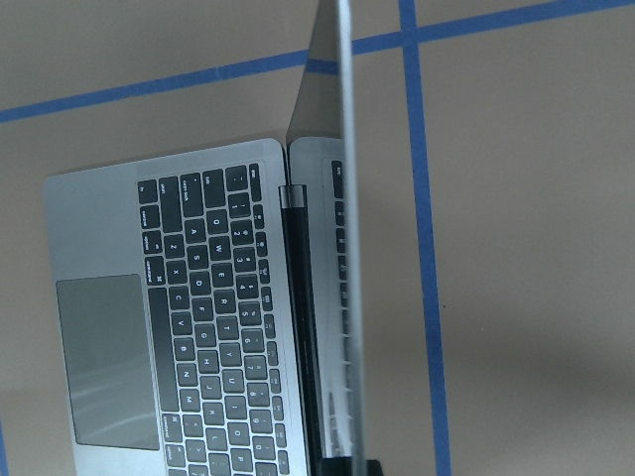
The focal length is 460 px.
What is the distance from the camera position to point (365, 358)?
0.32 meters

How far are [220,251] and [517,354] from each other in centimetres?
21.2

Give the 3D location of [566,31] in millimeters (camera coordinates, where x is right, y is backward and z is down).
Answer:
(148, -273, -124)

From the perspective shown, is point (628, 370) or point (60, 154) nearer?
point (628, 370)

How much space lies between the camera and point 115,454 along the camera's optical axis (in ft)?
1.21

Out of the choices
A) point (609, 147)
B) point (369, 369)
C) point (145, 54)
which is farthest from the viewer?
point (145, 54)

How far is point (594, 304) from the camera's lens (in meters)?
0.28

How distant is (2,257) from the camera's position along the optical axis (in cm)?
40.2

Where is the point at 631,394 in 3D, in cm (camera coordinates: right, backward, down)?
(19.2, -28.0, 9.4)

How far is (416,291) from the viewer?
310 mm

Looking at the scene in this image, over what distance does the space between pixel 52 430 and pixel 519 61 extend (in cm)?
46.7

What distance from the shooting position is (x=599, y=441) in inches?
11.31

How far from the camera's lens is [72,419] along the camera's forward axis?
1.254 feet

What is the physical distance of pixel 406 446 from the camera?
0.32 meters

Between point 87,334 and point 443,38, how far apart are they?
34.2 cm

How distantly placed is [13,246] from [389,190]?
32.6 cm

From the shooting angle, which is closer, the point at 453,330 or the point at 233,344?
the point at 453,330

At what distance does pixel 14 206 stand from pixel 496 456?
1.396ft

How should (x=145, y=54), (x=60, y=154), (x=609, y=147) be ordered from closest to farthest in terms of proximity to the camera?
(x=609, y=147) → (x=145, y=54) → (x=60, y=154)

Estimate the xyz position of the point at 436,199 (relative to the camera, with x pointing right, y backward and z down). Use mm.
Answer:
(78, -302, -26)

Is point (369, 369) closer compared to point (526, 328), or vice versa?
point (526, 328)

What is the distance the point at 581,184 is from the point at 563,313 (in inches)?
3.16

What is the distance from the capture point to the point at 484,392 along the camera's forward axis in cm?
30.3
